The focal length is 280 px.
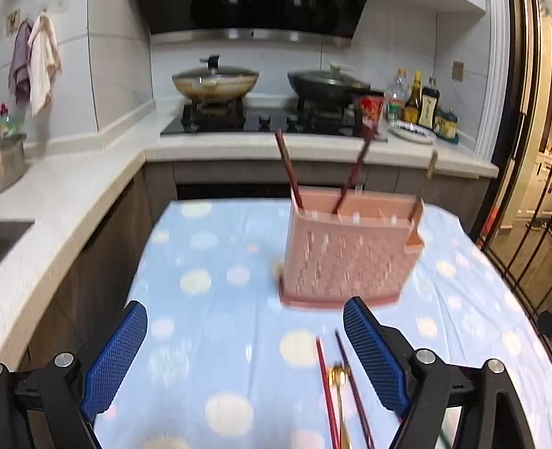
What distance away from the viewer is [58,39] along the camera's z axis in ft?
1.52

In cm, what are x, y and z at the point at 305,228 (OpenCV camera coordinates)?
(3.1, 0.5, 29.7)

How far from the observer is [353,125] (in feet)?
3.19

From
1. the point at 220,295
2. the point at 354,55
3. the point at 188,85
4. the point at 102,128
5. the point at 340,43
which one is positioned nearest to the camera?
the point at 220,295

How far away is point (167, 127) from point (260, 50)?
0.59m

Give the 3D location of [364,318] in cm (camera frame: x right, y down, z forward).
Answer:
(3.4, 3.5, 9.6)

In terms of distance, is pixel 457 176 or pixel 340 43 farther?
pixel 340 43

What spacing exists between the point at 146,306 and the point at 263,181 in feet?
1.81

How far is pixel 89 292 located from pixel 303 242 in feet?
1.35

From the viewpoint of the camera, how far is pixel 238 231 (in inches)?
19.44

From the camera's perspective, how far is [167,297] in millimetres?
355

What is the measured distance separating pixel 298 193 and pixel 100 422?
0.35 m

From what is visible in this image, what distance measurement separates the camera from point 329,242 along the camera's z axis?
30.6cm

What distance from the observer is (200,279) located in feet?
1.28

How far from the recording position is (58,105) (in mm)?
576

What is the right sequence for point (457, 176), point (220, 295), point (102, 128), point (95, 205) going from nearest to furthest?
point (220, 295) < point (95, 205) < point (102, 128) < point (457, 176)

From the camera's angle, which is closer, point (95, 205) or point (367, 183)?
point (95, 205)

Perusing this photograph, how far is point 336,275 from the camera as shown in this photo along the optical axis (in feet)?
1.10

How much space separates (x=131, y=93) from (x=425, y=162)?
108.3 cm

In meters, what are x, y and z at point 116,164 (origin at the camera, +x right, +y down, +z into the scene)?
(-0.389, -0.149, 0.591)

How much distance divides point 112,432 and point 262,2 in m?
1.28

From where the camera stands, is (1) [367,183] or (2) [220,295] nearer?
(2) [220,295]

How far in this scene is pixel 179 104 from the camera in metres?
1.17
